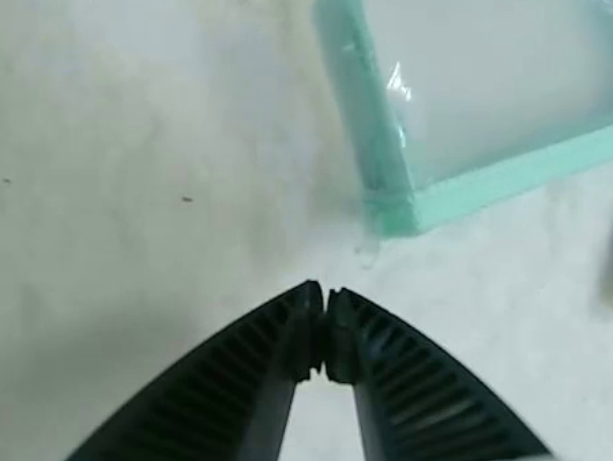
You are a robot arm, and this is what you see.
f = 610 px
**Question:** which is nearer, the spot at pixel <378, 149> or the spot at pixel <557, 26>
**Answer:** the spot at pixel <378, 149>

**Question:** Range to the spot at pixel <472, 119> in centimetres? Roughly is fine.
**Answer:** 17 cm

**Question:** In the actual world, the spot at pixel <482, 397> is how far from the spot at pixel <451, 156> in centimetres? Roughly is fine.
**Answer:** 9 cm

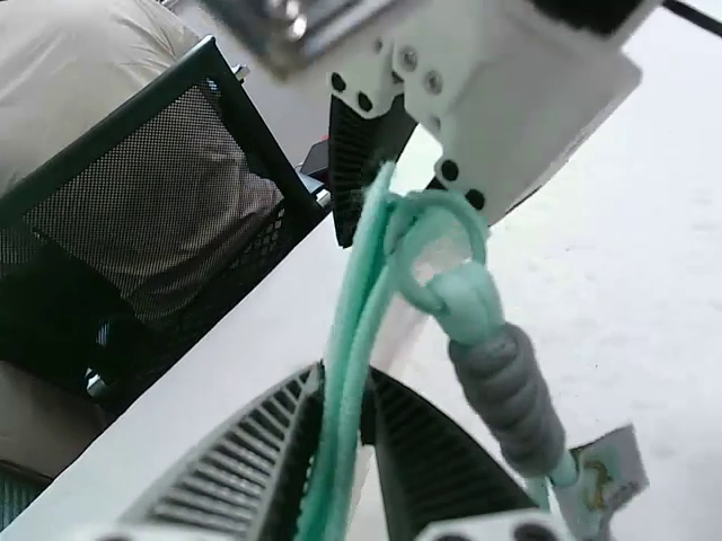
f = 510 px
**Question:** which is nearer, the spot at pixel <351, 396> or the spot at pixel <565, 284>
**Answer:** the spot at pixel <351, 396>

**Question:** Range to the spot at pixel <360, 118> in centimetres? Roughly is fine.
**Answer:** 18 cm

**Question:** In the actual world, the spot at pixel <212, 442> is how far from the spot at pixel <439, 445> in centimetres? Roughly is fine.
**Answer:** 4 cm

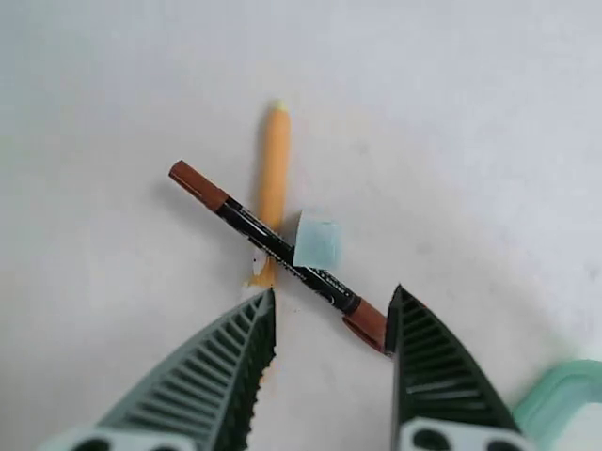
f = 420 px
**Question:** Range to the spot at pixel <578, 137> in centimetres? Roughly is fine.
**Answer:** 20 cm

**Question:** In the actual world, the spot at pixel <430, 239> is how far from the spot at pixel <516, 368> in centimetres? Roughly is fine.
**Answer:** 8 cm

